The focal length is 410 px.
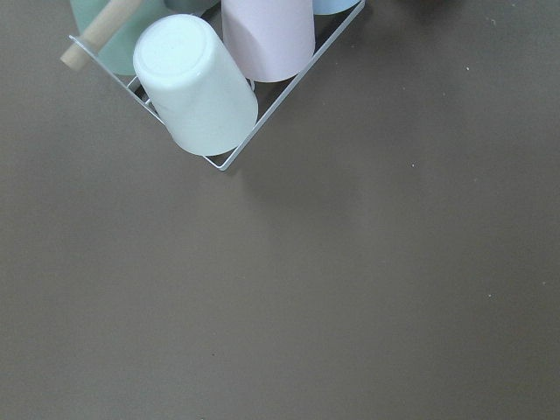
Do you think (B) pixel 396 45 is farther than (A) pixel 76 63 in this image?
Yes

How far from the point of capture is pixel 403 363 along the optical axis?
38.1cm

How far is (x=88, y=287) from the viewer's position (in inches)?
16.44

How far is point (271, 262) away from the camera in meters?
0.403

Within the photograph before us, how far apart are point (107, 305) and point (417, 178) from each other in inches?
13.23

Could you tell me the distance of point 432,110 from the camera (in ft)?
1.322

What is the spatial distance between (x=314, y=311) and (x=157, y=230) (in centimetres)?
17.7

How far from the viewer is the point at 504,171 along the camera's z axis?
39.1cm

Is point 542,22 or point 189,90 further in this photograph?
point 542,22

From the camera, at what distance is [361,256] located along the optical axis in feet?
1.296

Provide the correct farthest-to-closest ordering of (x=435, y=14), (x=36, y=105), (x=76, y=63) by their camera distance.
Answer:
(x=36, y=105), (x=435, y=14), (x=76, y=63)

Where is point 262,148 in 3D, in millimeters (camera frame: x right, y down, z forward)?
(-18, -65, 415)

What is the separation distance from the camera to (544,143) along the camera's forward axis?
390mm

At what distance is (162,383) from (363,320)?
0.207m

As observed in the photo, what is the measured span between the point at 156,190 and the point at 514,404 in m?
0.398

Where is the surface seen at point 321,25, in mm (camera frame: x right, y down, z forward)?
(43, -193, 421)

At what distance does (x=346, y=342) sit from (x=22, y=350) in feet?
1.085

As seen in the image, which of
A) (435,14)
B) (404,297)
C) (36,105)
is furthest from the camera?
(36,105)

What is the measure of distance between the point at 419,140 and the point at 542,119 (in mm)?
118

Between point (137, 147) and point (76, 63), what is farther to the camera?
point (137, 147)

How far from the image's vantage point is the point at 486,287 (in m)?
0.381

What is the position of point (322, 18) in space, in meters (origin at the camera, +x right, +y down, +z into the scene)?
(0.044, -0.201, 0.422)

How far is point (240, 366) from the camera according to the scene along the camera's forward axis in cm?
39.6
